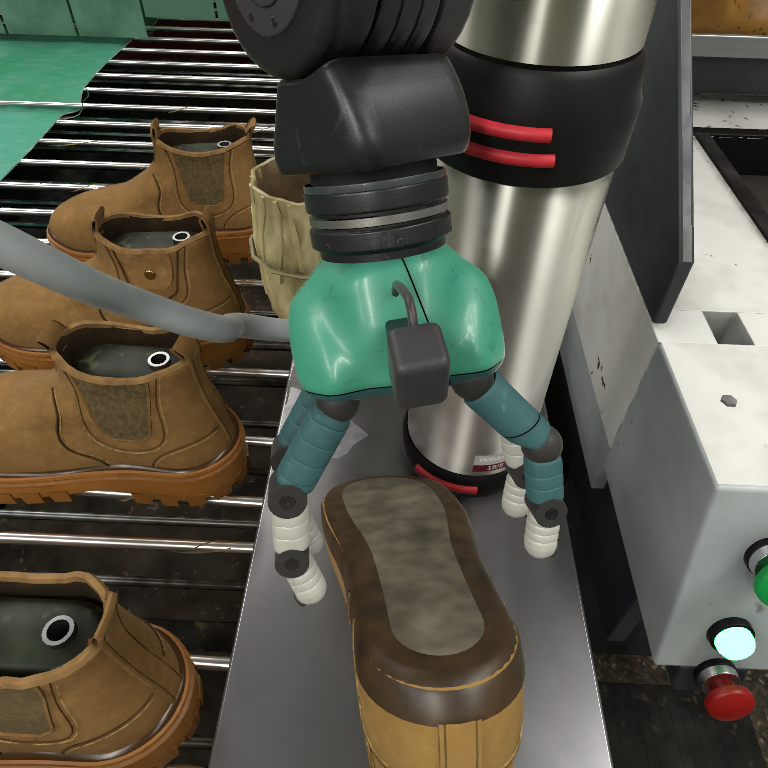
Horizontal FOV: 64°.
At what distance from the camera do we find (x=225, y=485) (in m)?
0.560

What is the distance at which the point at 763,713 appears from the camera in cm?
112.6

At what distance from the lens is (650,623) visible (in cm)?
46.9

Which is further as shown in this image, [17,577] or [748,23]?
[748,23]

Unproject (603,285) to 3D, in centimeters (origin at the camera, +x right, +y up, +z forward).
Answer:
(21.6, 9.7, 60.6)

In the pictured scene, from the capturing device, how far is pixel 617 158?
334 millimetres

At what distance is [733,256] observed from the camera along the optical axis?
55.6cm

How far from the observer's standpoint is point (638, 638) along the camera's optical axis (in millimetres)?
1078

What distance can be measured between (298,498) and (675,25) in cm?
45.7

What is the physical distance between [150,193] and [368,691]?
0.661 m

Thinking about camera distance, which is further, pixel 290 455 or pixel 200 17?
pixel 200 17

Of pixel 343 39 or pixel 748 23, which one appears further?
pixel 748 23

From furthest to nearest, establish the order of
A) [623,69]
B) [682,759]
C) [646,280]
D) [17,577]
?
[682,759]
[646,280]
[17,577]
[623,69]

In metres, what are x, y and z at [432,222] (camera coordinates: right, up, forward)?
(0.019, 0.063, 0.240)

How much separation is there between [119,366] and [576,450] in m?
0.490

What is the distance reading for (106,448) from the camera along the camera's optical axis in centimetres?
52.0

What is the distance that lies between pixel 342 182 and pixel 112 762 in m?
0.376

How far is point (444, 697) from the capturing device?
0.256 metres

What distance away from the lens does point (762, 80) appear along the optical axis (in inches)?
29.98

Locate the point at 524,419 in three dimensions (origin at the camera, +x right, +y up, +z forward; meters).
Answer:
(0.062, -0.016, 0.274)

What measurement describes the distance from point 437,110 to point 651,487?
35.9 centimetres

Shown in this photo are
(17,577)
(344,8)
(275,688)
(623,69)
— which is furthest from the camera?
(275,688)

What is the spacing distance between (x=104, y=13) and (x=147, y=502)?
4.096 ft
